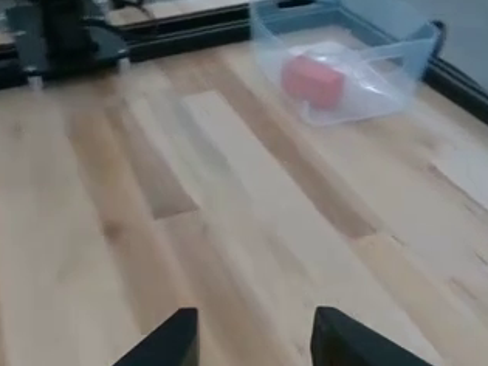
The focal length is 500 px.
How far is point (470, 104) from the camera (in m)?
0.53
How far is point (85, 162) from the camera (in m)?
0.48
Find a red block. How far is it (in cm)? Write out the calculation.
Location: (312, 79)
Endpoints: (305, 100), (320, 62)
Span in the image = sqrt((320 - 305)^2 + (100 - 62)^2) = 41 px
True span: about 3.8 cm
Depth = focal length * true span / span in the image = 500 * 3.8 / 41 = 46.3 cm
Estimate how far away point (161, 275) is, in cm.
37.7
